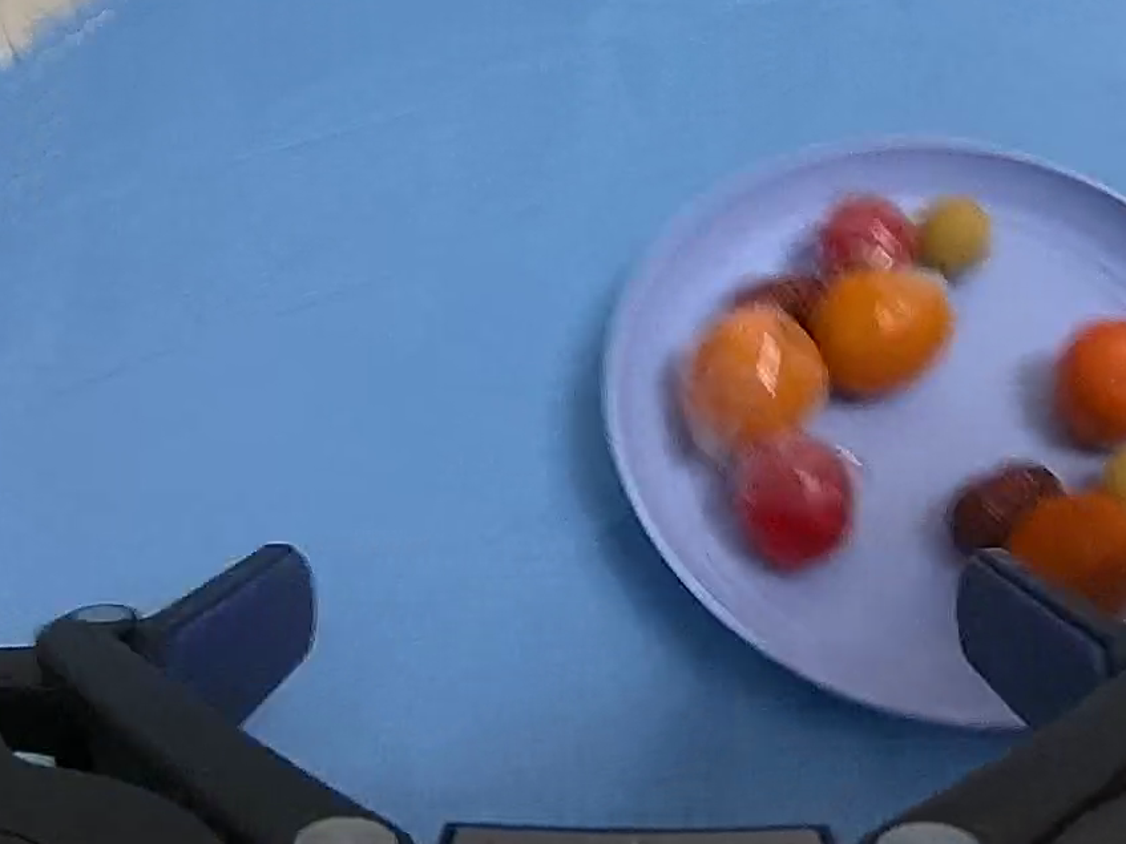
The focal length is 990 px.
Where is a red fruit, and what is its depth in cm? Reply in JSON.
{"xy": [792, 493], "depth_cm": 24.2}
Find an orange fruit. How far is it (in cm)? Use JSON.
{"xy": [882, 324], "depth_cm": 27.1}
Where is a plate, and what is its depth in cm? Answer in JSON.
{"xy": [859, 625], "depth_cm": 23.7}
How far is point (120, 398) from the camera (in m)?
0.296
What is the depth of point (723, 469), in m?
0.261
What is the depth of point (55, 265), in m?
0.336
